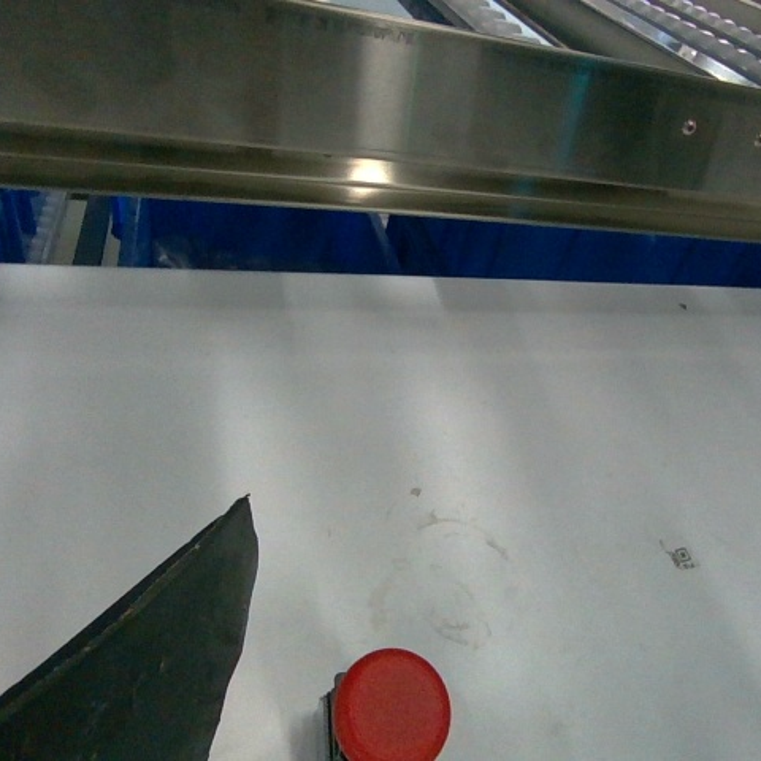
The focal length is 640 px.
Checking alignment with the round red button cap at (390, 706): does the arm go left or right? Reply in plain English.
To grasp the round red button cap at (390, 706), the jaws have to slide left.
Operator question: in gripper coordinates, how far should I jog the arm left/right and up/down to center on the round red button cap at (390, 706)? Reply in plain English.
To line the gripper up with the round red button cap at (390, 706) in its own frame, it should move 2.9cm to the left and 12.0cm down.
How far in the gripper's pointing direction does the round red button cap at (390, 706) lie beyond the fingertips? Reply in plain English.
In the pointing direction, the distance still to close between the jaws and the round red button cap at (390, 706) is 5.2cm.
